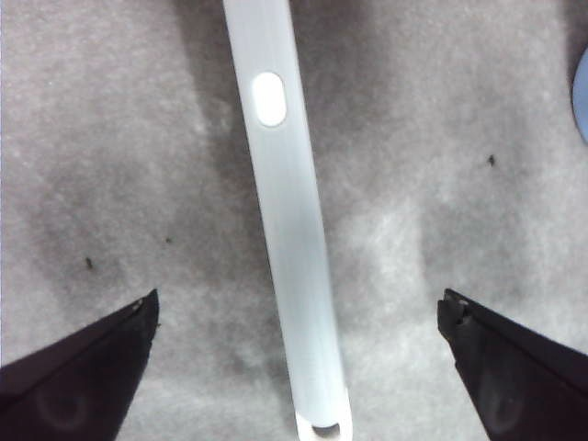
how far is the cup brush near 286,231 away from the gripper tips ~24 mm.
